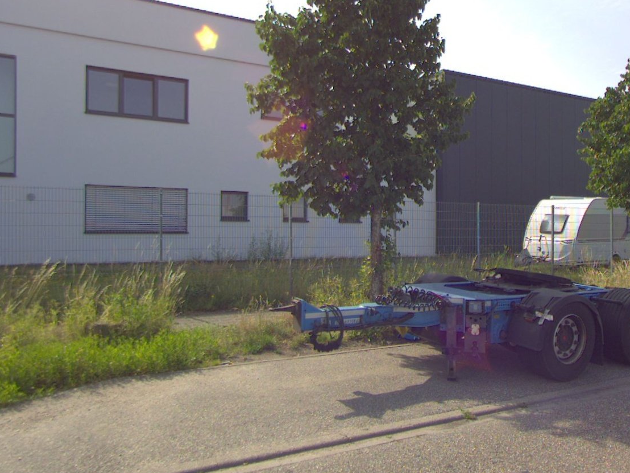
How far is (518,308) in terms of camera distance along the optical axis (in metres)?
5.72

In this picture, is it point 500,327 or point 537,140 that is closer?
point 500,327

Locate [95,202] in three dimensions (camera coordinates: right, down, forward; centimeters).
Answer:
(-735, -111, 2023)

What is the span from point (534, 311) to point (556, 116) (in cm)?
2607

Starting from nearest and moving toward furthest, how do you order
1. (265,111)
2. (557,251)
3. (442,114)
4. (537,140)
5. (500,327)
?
(500,327)
(265,111)
(442,114)
(557,251)
(537,140)

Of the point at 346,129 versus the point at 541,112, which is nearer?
the point at 346,129

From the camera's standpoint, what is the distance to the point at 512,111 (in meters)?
27.1

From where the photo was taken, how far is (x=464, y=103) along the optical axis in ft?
28.6

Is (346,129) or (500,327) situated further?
(346,129)

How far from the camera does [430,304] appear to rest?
6053 millimetres

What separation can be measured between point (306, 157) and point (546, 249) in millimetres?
9173

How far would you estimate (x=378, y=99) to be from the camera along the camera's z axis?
783 centimetres

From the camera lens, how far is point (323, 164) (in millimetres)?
8185

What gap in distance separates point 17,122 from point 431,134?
616 inches

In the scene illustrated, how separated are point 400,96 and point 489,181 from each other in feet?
66.3

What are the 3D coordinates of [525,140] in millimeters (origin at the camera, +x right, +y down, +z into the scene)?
(10835, -4733, 27561)

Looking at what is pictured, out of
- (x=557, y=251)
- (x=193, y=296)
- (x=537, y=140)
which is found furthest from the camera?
(x=537, y=140)

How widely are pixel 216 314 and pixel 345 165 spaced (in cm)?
390

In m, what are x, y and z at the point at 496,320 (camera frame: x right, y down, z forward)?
(1.97, 0.87, 5.88)

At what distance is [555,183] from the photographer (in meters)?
28.4

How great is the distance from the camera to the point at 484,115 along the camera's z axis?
86.3 ft

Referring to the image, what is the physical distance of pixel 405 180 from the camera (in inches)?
344

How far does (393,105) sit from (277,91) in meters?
1.65
